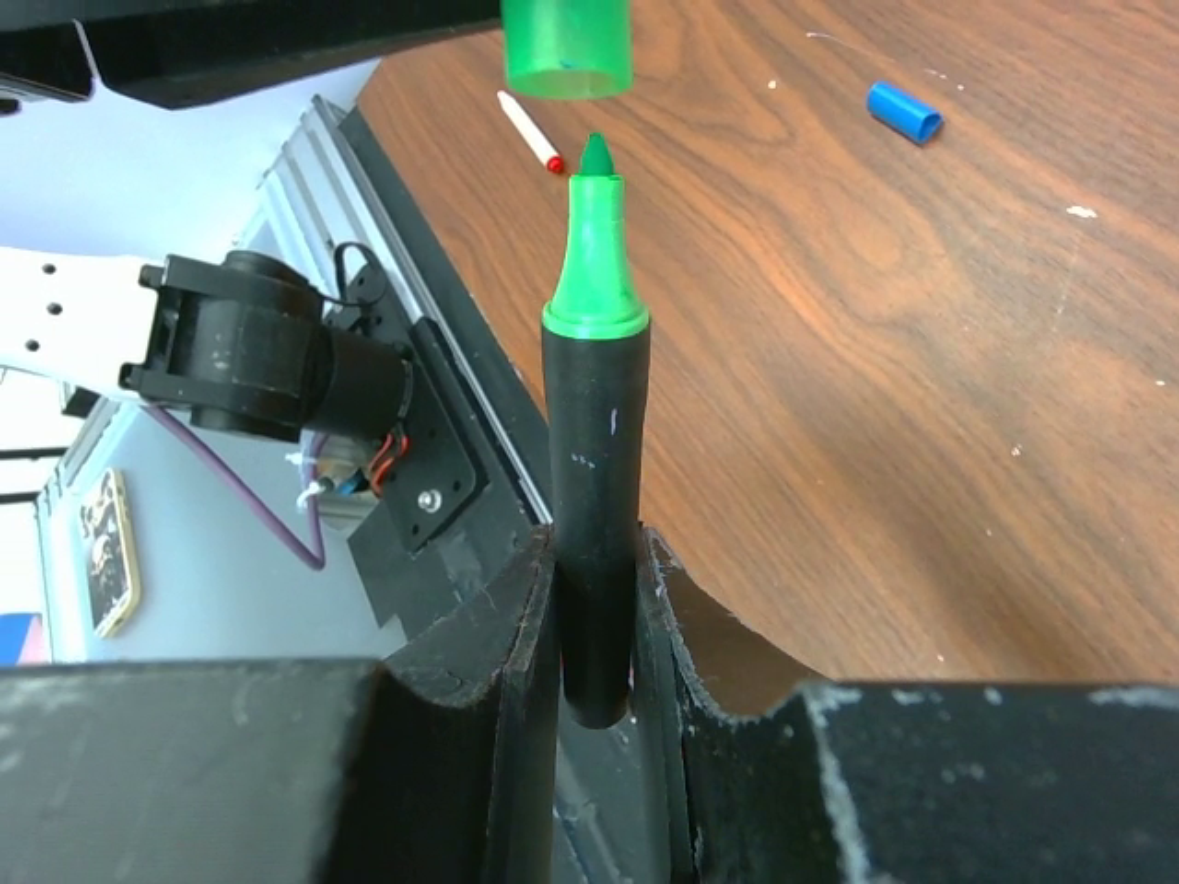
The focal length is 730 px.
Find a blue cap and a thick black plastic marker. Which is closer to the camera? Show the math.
Blue cap: at (890, 105), depth ≈ 29.3 cm
Thick black plastic marker: at (595, 326), depth ≈ 10.0 cm
Comparison: 10.0 < 29.3
Answer: thick black plastic marker
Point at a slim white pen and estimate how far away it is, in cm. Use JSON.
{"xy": [513, 109], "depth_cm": 43.7}
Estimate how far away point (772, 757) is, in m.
0.037
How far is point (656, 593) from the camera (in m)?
0.102
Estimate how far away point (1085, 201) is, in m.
0.255
